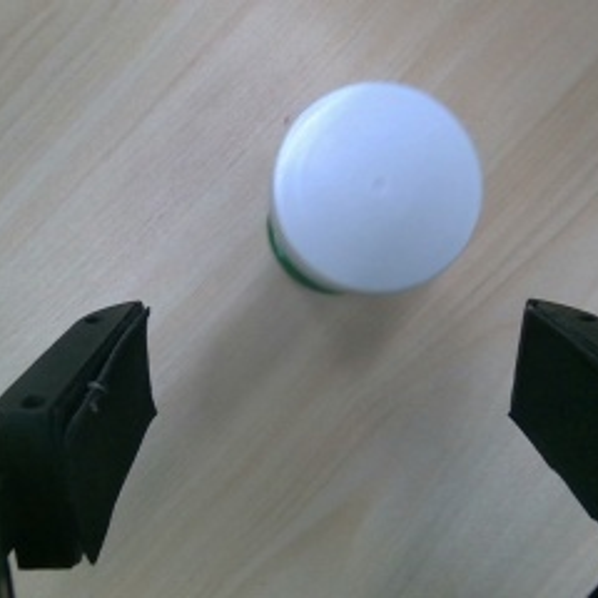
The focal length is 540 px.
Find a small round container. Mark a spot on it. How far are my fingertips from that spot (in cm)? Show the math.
Where the fingertips would meet: pixel (325, 335), depth ≈ 11.4 cm
Small round container: pixel (377, 193), depth ≈ 8.7 cm
Ahead = object depth - fingertip depth = 8.7 - 11.4 = -2.7 cm
Right of the fingertips ≈ 0.6 cm
Down from the fingertips ≈ -2.5 cm
Distance = √(ahead² + right² + down²) = √((-2.7)² + 0.6² + (-2.5)²) = 3.7 cm
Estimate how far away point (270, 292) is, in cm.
15.6
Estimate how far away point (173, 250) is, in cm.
15.3
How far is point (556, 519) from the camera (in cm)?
16.4
